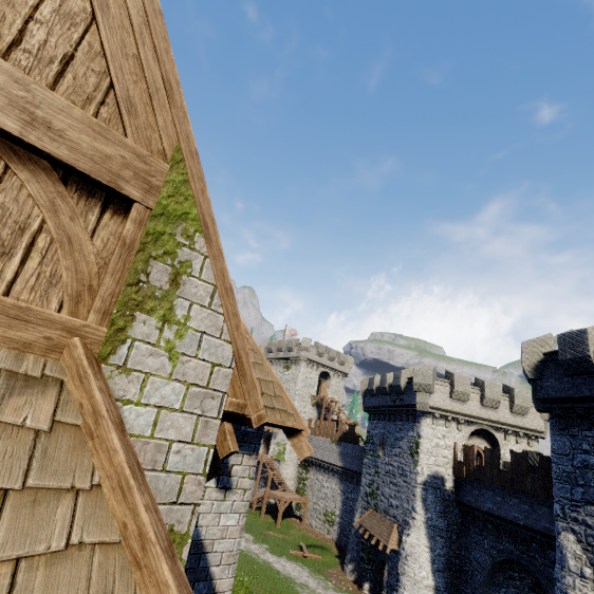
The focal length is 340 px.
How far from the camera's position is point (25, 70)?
2.03m

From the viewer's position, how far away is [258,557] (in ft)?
92.5

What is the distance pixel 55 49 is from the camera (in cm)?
216

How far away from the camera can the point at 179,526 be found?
6.87ft

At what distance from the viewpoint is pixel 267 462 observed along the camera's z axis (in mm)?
44753

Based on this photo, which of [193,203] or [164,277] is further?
[193,203]

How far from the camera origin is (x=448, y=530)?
22.9 metres

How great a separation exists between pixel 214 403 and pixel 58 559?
46.6 inches

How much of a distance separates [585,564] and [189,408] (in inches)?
716

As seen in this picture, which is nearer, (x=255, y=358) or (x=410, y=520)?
(x=255, y=358)

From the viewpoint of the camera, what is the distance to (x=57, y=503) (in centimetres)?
142

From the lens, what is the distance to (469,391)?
83.7 feet

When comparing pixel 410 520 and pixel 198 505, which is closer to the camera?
pixel 198 505

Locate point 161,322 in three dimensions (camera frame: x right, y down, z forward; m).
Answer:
(-0.92, 0.18, 2.23)

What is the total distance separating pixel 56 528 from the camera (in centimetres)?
136

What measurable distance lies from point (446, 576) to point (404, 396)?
1165 centimetres

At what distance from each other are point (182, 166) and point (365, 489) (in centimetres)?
3442

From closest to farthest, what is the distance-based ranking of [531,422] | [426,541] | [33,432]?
[33,432], [426,541], [531,422]

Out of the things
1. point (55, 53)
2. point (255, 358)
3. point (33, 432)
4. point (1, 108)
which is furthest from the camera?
point (255, 358)

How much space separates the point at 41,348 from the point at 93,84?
1791 millimetres

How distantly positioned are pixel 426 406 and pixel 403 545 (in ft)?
31.0

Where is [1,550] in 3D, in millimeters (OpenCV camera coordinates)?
(-1126, 966, 1207)

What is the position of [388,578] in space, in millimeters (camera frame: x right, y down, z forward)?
(6513, 20325, 23868)
